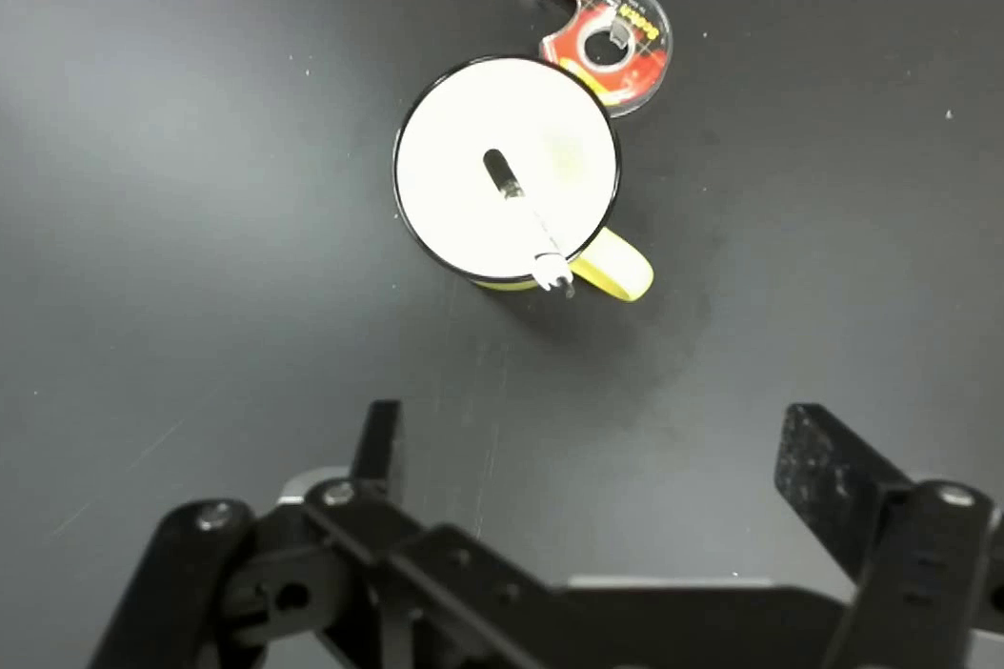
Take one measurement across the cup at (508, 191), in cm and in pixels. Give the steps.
Real span ≈ 9.2 cm
Edge pixels: (403, 220), (620, 162)
Apparent span = sqrt((620 - 403)^2 + (220 - 162)^2) = 225 px
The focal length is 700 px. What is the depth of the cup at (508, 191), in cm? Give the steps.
Distance from the camera = focal length * real span / apparent span = 700 * 9.2 / 225 = 28.6 cm
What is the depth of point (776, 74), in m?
0.365
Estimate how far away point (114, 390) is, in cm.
39.5
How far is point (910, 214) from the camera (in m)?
0.358
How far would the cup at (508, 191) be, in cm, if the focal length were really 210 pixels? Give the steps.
Distance from the camera = focal length * real span / apparent span = 210 * 9.2 / 225 = 8.6 cm
